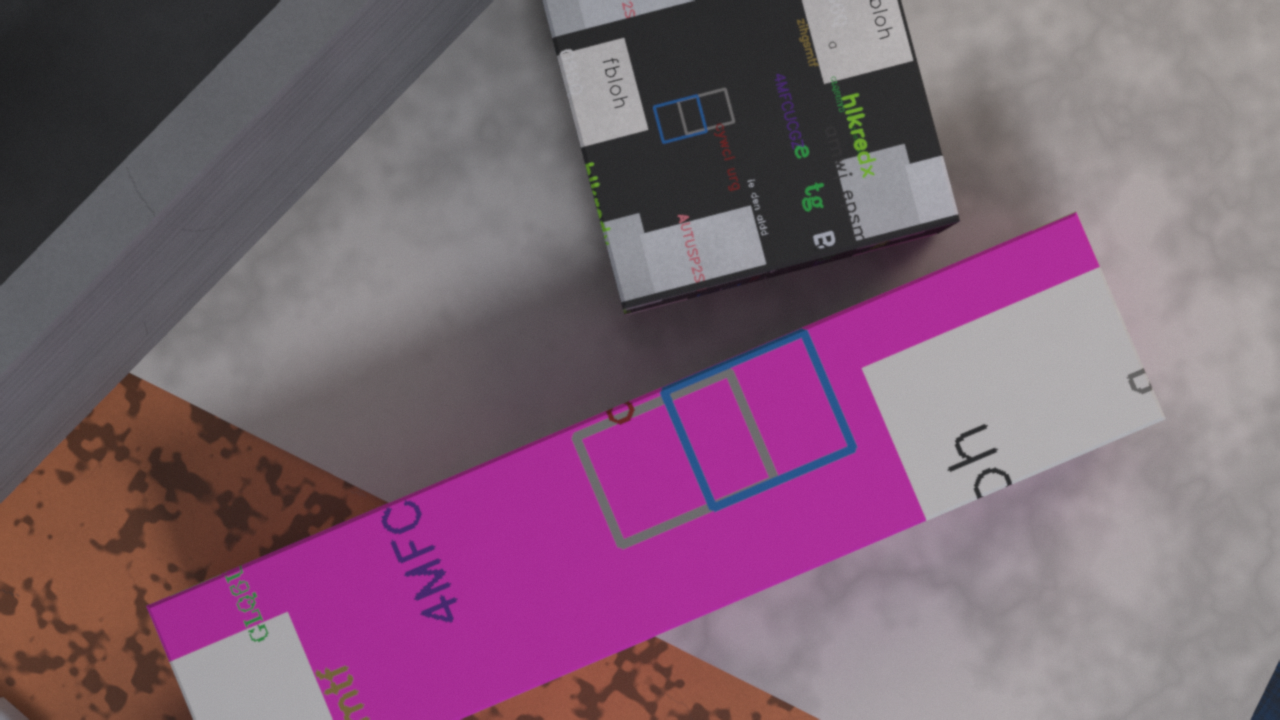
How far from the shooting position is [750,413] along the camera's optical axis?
1.183 feet

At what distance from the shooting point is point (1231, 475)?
1.301 ft

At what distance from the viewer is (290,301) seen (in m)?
0.398

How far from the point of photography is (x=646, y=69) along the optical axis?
0.370 metres

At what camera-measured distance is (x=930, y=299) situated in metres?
0.361

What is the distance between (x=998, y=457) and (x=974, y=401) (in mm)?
12

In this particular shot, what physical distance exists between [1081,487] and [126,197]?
21.4 cm

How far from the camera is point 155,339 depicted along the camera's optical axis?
1.289ft

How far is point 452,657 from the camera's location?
359 mm

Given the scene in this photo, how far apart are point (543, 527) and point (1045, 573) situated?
11.7 centimetres

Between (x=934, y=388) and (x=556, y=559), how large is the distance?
8.5cm

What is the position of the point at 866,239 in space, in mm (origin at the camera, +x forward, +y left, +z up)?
(370, -47, 25)

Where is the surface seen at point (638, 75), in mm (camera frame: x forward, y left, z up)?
(370, 0, 60)

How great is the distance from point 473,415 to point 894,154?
0.110 m

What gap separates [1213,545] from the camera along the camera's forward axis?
0.396 meters

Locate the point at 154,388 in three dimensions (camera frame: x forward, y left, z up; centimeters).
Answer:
(39.8, 10.9, -0.6)

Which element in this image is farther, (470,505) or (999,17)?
(999,17)

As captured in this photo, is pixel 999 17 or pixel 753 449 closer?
pixel 753 449

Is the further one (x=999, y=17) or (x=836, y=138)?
(x=999, y=17)

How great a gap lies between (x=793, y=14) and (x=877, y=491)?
3.98 inches

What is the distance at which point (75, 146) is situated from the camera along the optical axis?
0.395m
